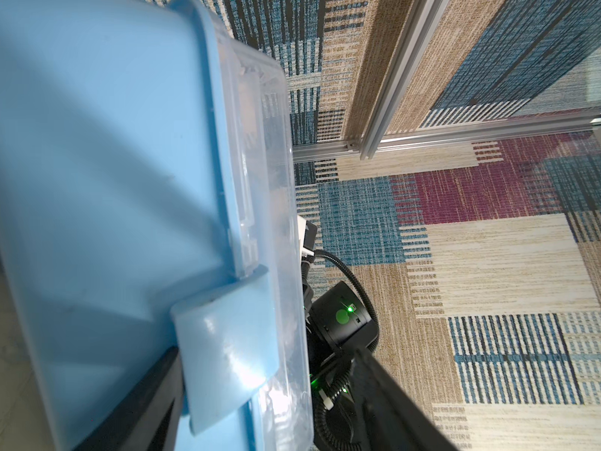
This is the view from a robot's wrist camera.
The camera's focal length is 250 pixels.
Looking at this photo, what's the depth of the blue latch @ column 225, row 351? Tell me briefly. The depth is 9.4 centimetres.
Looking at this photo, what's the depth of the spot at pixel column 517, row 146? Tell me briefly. The depth is 71.6 centimetres.
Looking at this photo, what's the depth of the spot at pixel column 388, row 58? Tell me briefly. The depth is 47.4 centimetres.
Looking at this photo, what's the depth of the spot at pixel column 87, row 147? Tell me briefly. The depth is 6.8 centimetres.
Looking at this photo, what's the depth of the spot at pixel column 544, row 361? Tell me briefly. The depth is 60.5 centimetres.
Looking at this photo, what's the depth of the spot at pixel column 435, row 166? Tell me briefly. The depth is 70.9 centimetres.
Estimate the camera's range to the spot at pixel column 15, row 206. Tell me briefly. 6.0 centimetres or so.
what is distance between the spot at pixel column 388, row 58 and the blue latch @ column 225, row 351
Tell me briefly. About 53.6 centimetres, straight-line.
